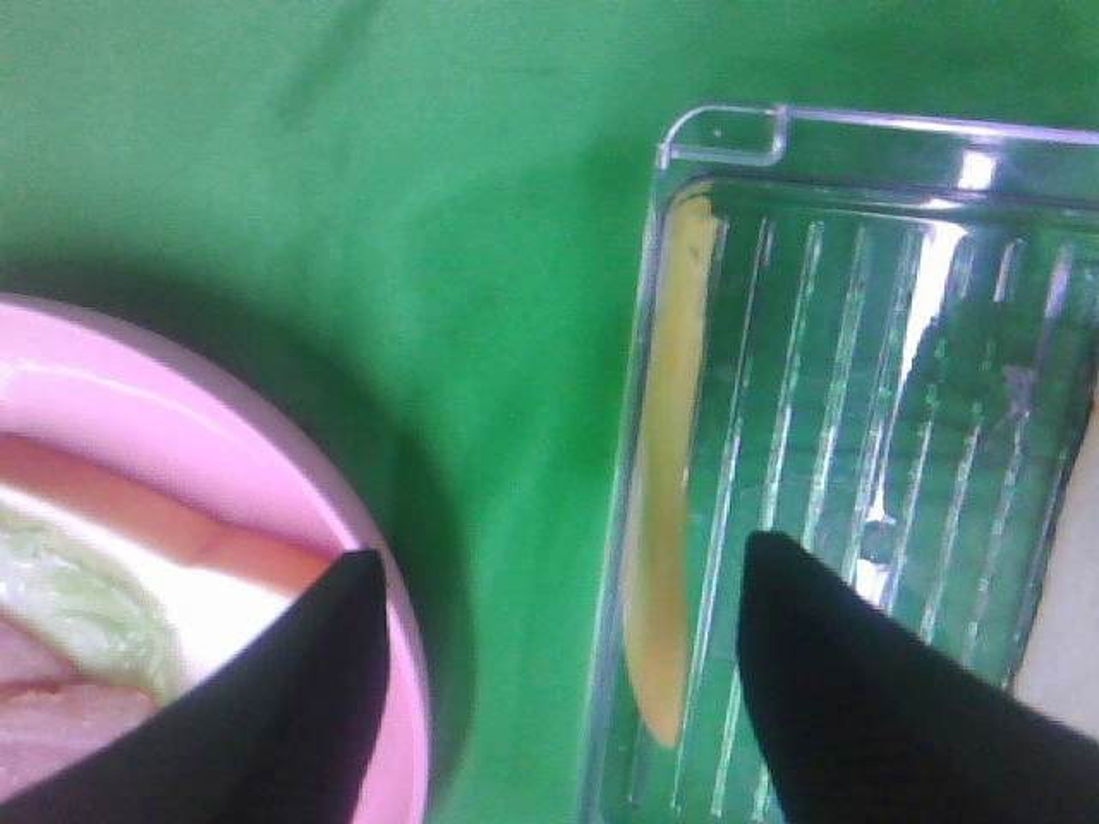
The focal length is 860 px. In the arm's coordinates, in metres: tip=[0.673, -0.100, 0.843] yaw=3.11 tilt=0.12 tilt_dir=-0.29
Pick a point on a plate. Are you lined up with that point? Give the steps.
Plate: pixel (93, 385)
Going straight down, the gripper lands at: (587, 377)
Error right in the picture ≈ -0.123 m
Error up in the picture ≈ -0.005 m
Picture right, in the arm's axes = (cos(yaw), sin(yaw)) = (cos(3.11), sin(3.11)) = (-1.000, 0.032)
Picture up, in the arm's axes = (-sin(yaw), cos(yaw)) = (-0.032, -1.000)
Move = error right × picture right + error up × picture up = -0.123 × (-1.000, 0.032) + (-0.005) × (-0.032, -1.000) = (0.123, 0.001) m
Goal = tip + move = (0.673, -0.100) + (0.123, 0.001) = (0.796, -0.099) m
Distance to move = √(0.123² + 0.001²) = 0.123 m
Lined up (within 0.02 m)? 0.123 ≥ 0.02, so no
